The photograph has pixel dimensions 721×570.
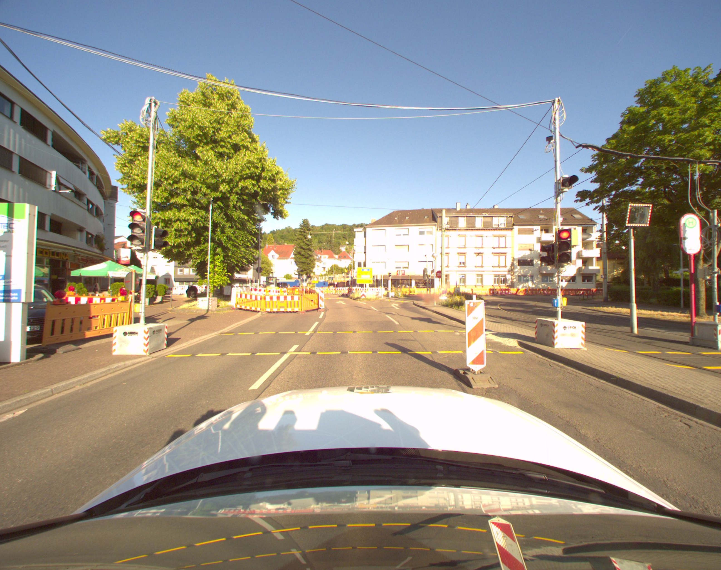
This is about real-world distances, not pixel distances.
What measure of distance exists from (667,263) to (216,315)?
3456cm

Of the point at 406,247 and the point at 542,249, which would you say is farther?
the point at 406,247

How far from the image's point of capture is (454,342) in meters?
7.15

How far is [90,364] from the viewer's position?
530 cm

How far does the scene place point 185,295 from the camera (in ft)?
107

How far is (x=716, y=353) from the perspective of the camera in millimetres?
6445

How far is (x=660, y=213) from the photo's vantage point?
13.2 meters

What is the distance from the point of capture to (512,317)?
44.9 feet

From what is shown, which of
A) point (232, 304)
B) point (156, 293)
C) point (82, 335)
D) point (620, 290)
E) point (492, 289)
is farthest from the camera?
point (492, 289)

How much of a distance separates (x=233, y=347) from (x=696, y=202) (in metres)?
19.5

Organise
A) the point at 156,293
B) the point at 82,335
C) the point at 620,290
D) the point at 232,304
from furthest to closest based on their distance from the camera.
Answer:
1. the point at 620,290
2. the point at 156,293
3. the point at 232,304
4. the point at 82,335

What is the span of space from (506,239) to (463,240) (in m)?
7.45

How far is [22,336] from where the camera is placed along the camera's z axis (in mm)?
5240

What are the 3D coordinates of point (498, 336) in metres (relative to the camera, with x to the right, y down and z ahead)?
(3.84, 1.50, 7.77)

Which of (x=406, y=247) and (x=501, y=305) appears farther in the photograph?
(x=406, y=247)

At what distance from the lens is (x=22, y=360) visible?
17.3ft

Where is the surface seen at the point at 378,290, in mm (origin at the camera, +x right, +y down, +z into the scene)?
(2156, 1121, 45585)

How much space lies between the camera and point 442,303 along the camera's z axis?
1951 centimetres

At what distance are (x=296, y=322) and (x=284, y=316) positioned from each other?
2757 millimetres

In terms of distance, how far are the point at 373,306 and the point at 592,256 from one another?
149 feet

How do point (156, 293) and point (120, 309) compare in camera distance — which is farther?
point (156, 293)

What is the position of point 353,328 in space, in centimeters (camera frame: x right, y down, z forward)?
(-44, 158, 965)

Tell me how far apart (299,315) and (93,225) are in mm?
22867
